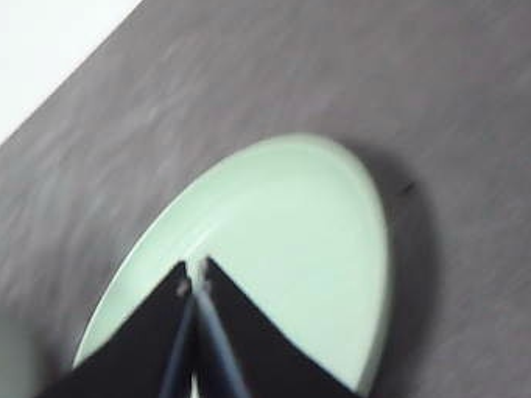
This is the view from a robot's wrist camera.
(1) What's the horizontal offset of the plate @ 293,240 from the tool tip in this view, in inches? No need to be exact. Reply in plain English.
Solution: To line the gripper up with the plate @ 293,240, it needs to move 2 inches to the right.
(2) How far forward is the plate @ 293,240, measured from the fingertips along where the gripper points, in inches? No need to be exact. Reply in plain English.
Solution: Only counting the approach direction, the plate @ 293,240 is forward of the fingertip plane by 7 inches.
